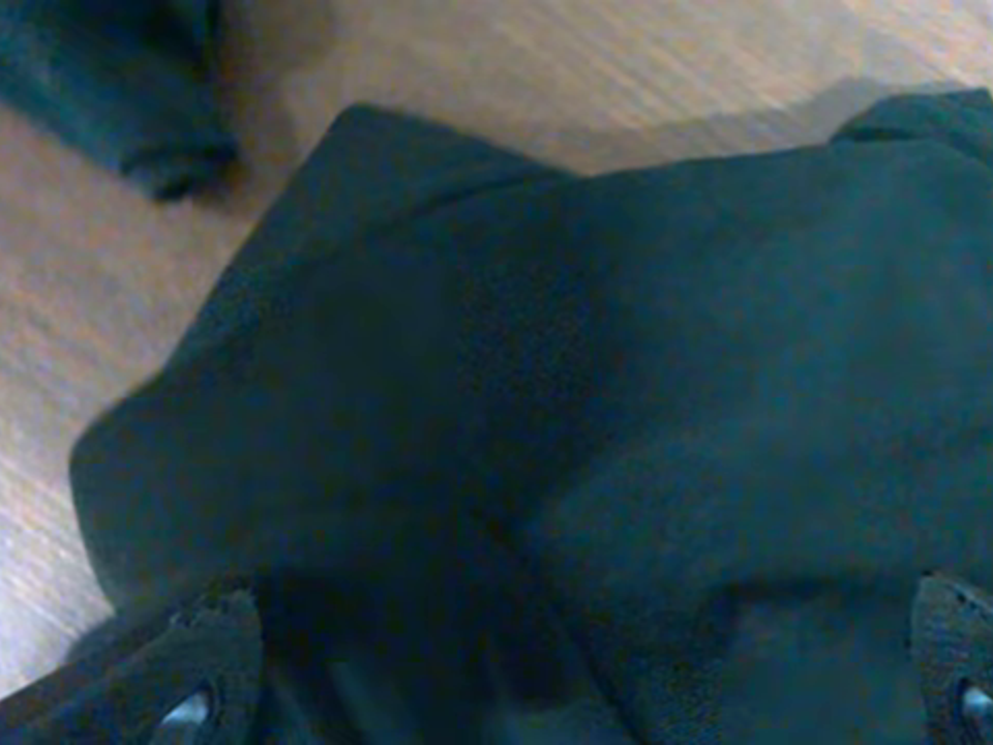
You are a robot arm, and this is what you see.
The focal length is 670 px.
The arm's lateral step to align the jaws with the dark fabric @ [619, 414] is eight millimetres to the right.
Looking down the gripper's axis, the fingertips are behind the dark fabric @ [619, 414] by ninety-one millimetres.
